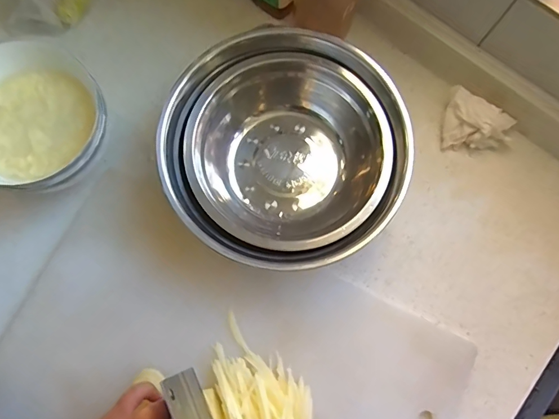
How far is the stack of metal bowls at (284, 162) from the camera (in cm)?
44.6
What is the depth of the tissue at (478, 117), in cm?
48.5
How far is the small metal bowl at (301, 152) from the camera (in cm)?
45.1
